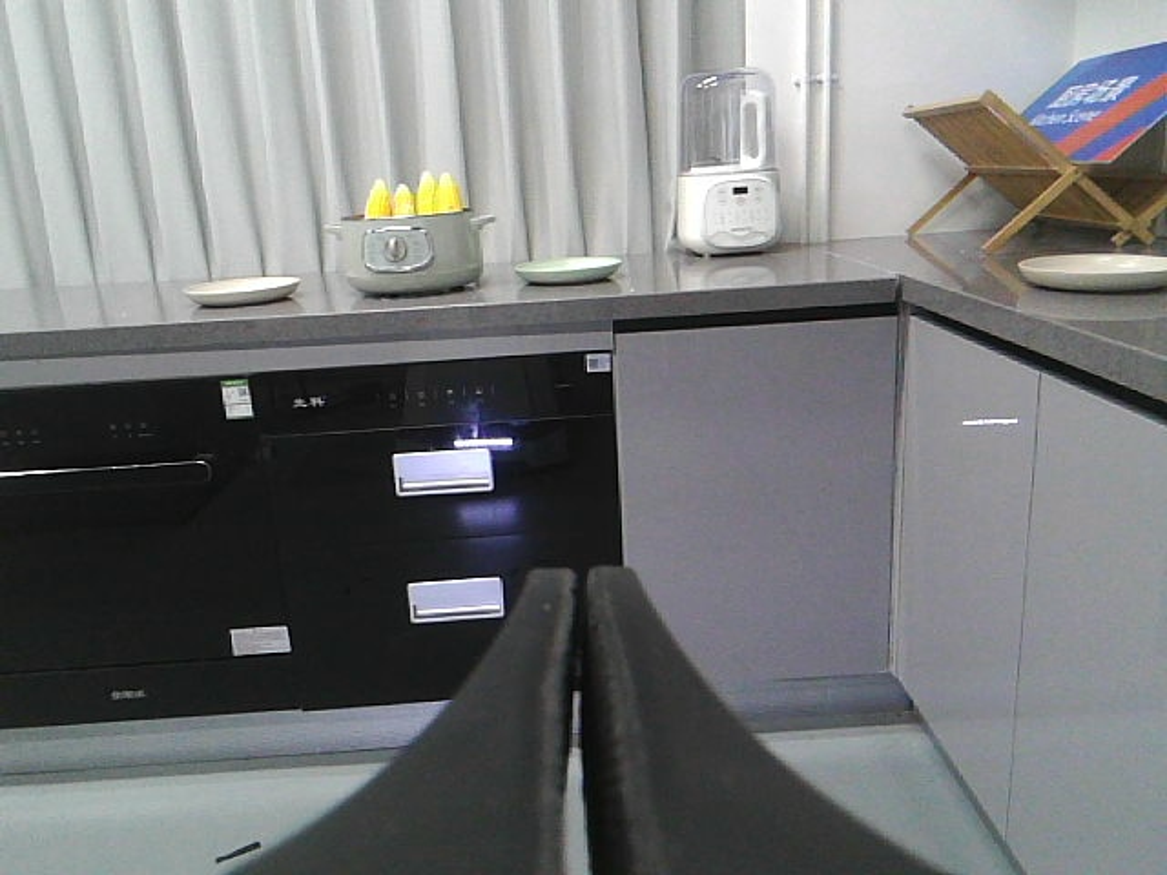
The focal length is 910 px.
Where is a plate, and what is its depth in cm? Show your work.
Pixel: (557, 272)
Opposite edges: (516, 270), (615, 270)
Size in pixels = 615 - 516 = 99 px
True size ~ 17.3 cm
Distance from the camera = focal length * true size / size in pixels = 910 * 17.3 / 99 = 159.0 cm
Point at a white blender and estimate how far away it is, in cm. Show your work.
Pixel: (726, 183)
Opposite edges: (722, 72), (729, 252)
Size in pixels = sqrt((729 - 722)**2 + (252 - 72)**2) = 180 px
True size ~ 36.0 cm
Distance from the camera = focal length * true size / size in pixels = 910 * 36.0 / 180 = 182.0 cm
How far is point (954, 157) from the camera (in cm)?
198.6
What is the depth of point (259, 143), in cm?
195.3
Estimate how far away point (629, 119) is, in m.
1.929
